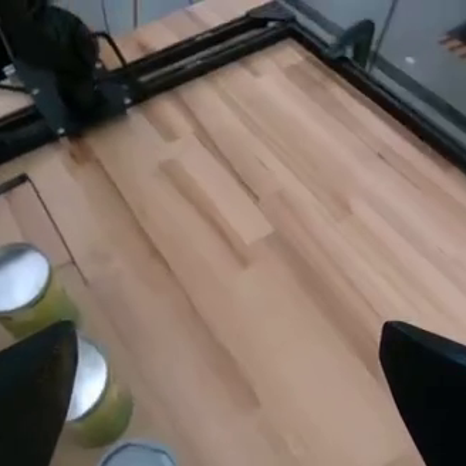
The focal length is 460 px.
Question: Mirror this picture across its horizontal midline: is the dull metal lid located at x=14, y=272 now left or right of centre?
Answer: left

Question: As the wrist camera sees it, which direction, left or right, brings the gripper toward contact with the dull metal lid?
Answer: left

